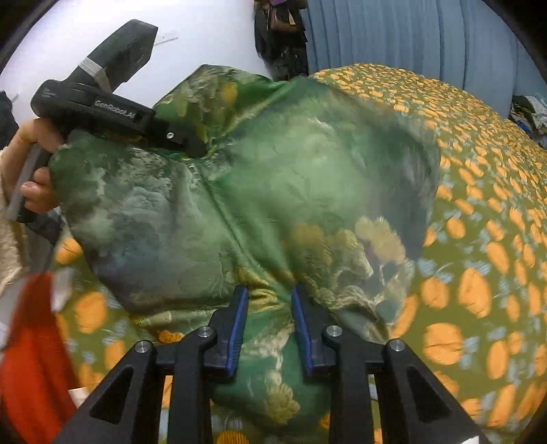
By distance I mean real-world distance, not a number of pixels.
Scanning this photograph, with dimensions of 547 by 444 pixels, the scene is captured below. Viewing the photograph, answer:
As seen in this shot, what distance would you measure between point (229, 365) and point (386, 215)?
116mm

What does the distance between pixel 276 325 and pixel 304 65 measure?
8.090 feet

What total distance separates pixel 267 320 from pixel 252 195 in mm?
78

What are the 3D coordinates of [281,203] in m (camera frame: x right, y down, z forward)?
(0.008, -0.019, 0.125)

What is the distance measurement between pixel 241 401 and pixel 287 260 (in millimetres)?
79

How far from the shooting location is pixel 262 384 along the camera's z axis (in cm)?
7.2

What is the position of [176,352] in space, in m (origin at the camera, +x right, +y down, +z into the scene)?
(-0.035, 0.045, 0.066)

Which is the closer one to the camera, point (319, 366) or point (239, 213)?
point (319, 366)

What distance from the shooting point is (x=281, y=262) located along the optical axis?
0.389 feet

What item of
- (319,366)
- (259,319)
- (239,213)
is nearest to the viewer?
(319,366)

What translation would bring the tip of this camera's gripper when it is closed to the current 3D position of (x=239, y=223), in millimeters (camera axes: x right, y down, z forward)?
(-20, -44, 3)

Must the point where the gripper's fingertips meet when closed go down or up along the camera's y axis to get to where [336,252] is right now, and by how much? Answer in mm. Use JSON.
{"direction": "up", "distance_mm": 27}

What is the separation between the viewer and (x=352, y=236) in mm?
109

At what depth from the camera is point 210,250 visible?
0.408ft

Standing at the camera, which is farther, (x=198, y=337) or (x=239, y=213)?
(x=239, y=213)

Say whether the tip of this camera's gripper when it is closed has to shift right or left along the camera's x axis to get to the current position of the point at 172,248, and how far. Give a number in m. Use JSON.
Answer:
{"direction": "left", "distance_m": 0.061}

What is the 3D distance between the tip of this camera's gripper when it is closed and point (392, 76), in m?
0.910

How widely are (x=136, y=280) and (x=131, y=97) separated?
1.711 metres

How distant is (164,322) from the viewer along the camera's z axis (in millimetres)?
112

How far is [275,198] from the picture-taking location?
0.419ft

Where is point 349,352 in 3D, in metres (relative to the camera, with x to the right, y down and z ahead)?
(0.028, 0.041, 0.061)

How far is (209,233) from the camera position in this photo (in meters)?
0.129

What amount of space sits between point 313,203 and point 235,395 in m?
0.108

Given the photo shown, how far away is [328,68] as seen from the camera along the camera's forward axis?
5.606 feet

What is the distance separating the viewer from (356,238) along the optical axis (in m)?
0.108

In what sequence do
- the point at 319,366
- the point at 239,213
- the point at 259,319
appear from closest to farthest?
the point at 319,366, the point at 259,319, the point at 239,213

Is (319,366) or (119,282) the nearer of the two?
(319,366)
